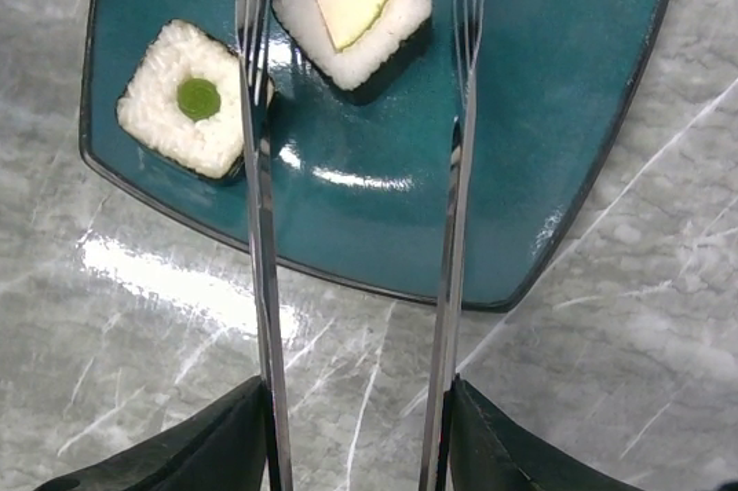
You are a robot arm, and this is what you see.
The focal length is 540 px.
Measured only along the gripper's pointing direction, how far away from the fingertips is the white block at (x=346, y=25)? Use a full sentence.
The along-axis distance from the fingertips to the white block at (x=346, y=25) works out to 101 millimeters.

What's the lateral misalignment of the white block at (x=346, y=25) relative to the jaws? Use a full sentence.
To line the gripper up with the white block at (x=346, y=25), it needs to move 5 millimeters to the left.

